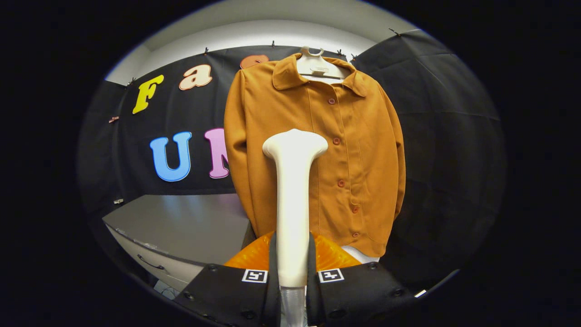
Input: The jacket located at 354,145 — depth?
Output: 29 cm.
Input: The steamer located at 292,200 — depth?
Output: 13 cm.
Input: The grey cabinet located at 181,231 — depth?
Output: 20 cm.
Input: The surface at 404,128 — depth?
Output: 59 cm.
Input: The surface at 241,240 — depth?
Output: 20 cm.
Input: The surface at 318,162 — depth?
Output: 29 cm.
